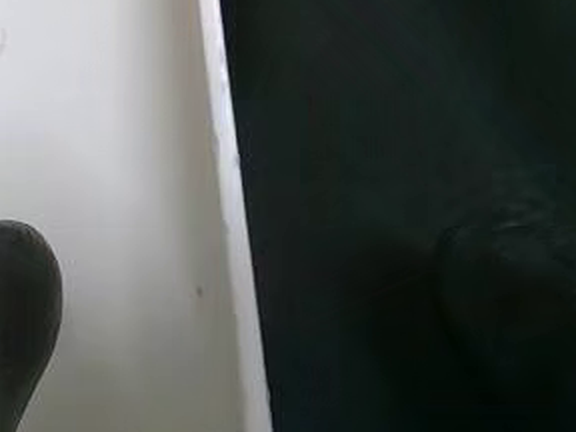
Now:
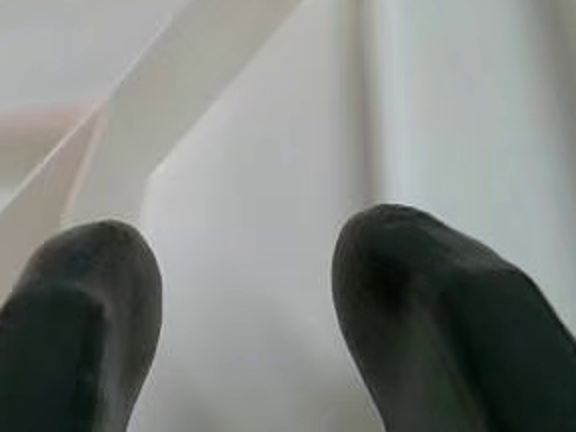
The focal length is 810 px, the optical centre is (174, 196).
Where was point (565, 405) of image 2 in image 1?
on the gripper
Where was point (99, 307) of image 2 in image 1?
on the gripper
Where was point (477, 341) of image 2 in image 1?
on the gripper
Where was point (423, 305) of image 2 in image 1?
on the gripper
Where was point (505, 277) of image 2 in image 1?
on the gripper
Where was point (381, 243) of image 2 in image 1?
on the gripper
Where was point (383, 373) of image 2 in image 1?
on the gripper
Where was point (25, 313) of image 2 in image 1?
on the gripper
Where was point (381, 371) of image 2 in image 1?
on the gripper
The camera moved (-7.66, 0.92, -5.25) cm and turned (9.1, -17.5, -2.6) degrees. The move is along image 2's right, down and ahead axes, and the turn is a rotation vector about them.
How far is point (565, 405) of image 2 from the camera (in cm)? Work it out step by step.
Same point in image 1: it moves with the camera, so can't triangulate
Estimated depth ≈ 6.1 cm
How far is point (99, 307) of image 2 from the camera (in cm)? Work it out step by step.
Same point in image 1: it moves with the camera, so can't triangulate
Estimated depth ≈ 7.3 cm
